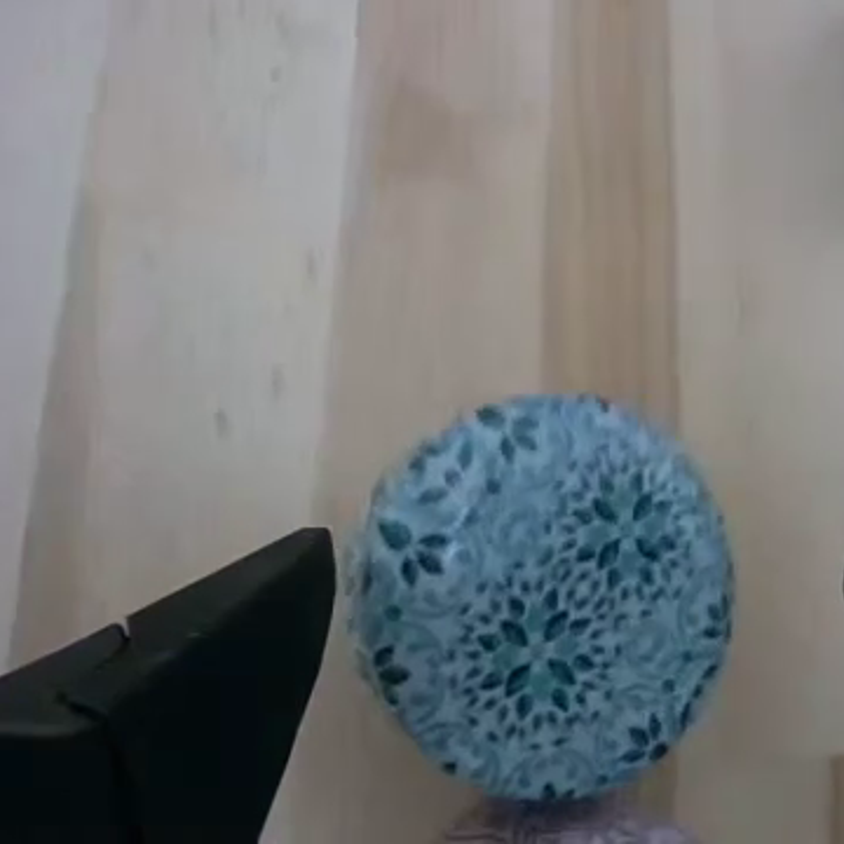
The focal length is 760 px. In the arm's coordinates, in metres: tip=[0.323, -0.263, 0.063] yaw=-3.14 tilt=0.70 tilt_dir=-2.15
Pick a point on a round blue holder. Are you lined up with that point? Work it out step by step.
Round blue holder: at (545, 584)
Where the gripper would land if it went straight down: (590, 562)
Offset right in the picture ≈ -0.007 m
Offset up in the picture ≈ -0.003 m
Picture right, in the arm's axes = (cos(yaw), sin(yaw)) = (cos(-3.14), sin(-3.14)) = (-1.000, -0.002)
Picture up, in the arm's axes = (-sin(yaw), cos(yaw)) = (0.002, -1.000)
Move = offset right × picture right + offset up × picture up = -0.007 × (-1.000, -0.002) + (-0.003) × (0.002, -1.000) = (0.007, 0.003) m
New position = tip + move = (0.323, -0.263) + (0.007, 0.003) = (0.330, -0.260) m
Distance to move = √(0.007² + 0.003²) = 0.008 m
Lined up (within 0.02 m)? 0.008 < 0.02, so yes
